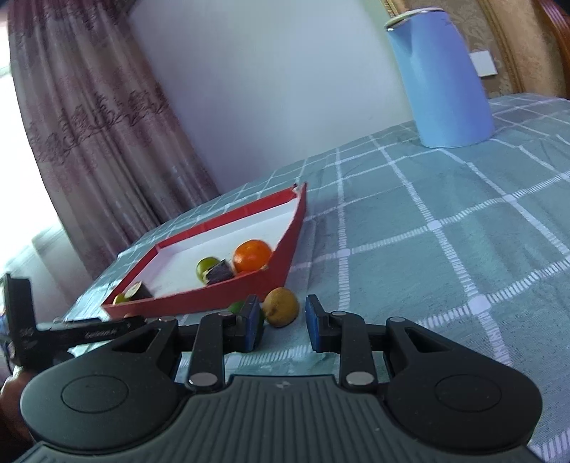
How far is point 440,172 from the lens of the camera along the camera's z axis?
0.950ft

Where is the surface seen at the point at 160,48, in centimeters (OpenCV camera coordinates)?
(-69.2, -106.9, 110.2)

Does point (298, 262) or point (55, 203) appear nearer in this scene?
point (298, 262)

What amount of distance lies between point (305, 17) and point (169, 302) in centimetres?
113.5

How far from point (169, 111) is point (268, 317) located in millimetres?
1506

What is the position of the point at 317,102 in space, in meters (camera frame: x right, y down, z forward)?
(0.147, -0.577, 1.025)

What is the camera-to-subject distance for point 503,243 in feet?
0.492

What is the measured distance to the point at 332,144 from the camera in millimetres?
1110

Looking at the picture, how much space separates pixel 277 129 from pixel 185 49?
0.687 metres

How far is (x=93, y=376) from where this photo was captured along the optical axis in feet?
0.156

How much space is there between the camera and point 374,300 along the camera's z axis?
0.588 ft

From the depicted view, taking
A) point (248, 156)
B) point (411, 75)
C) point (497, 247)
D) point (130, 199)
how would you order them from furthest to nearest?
point (248, 156) → point (130, 199) → point (411, 75) → point (497, 247)

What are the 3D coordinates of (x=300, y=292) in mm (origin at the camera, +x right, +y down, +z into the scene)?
(15, 47, 228)

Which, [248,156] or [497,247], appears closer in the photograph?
[497,247]

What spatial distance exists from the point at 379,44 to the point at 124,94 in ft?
4.147

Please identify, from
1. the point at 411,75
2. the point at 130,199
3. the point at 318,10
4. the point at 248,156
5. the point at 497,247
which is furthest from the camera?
the point at 248,156

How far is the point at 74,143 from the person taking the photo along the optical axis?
854 mm

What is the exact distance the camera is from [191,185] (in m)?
1.442

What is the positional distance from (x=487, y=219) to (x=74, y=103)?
1.402 meters

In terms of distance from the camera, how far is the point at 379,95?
0.902 meters

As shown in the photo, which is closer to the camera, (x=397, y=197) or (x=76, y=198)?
(x=397, y=197)

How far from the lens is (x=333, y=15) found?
2.508 ft

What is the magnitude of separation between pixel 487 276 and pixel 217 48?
4.497 feet
